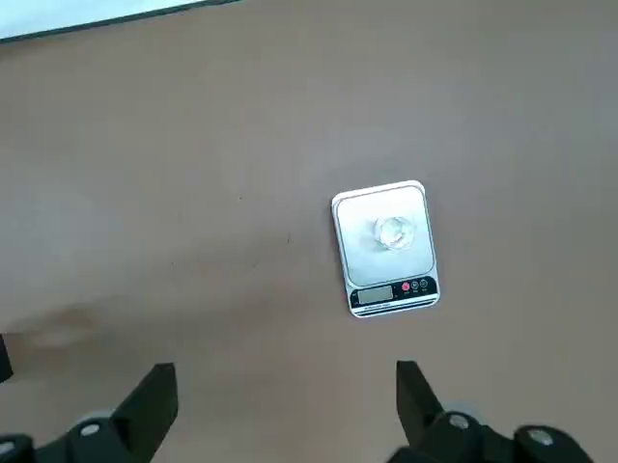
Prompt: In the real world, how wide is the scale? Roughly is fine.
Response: 141 mm

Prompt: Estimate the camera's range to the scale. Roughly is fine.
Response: 570 mm

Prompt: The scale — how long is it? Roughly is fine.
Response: 200 mm

